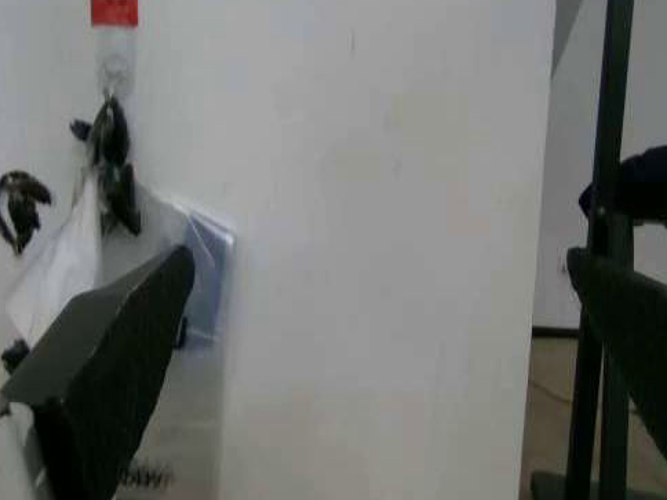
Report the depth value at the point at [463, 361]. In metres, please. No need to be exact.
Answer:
0.56
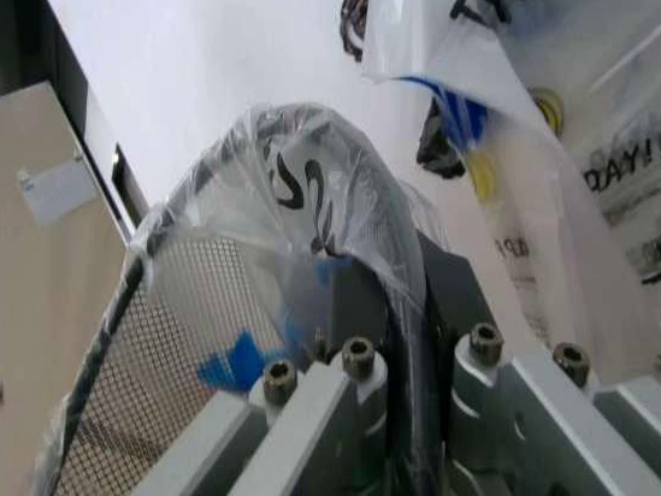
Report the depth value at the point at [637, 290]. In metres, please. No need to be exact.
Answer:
0.23
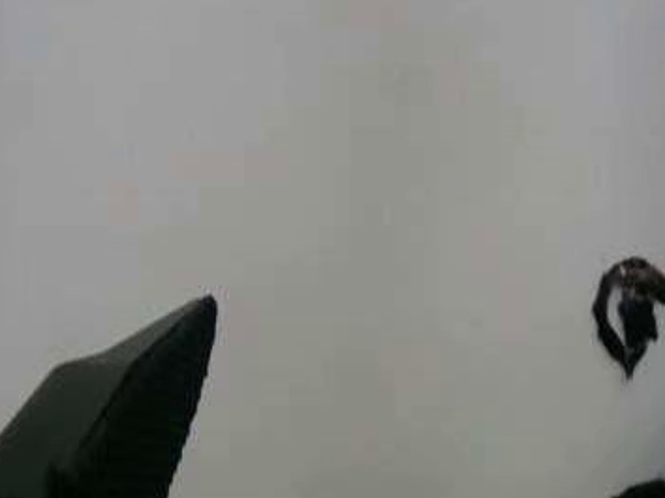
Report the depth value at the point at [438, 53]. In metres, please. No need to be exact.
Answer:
0.44
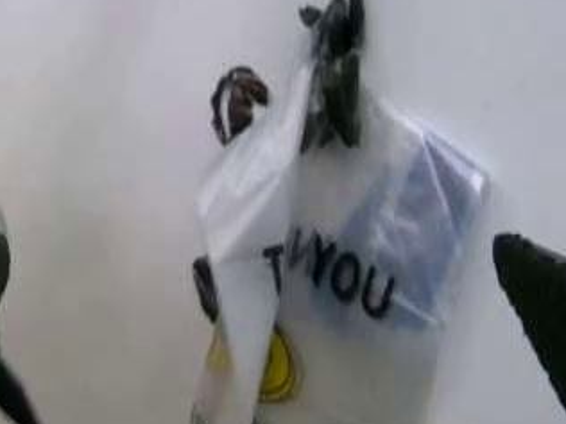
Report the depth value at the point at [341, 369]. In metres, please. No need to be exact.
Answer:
0.51
